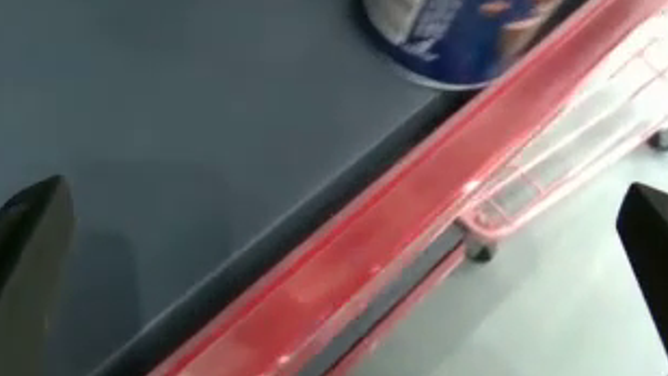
The depth of the red lip near column 286, row 316 is 218 millimeters.
The distance of the red lip near column 286, row 316 from point column 284, row 227 is about 28 millimeters.
Measured from the camera, point column 539, row 3 is 230 millimeters away.
The depth of point column 284, row 227 is 221 millimeters.
Between point column 429, row 158 and point column 625, row 340, the lens is nearest to point column 429, row 158.
Point column 539, row 3 lies at a distance from point column 465, row 130 of about 52 millimeters.
The segment joining point column 429, row 158 and point column 135, row 193 has a length of 102 millimeters.
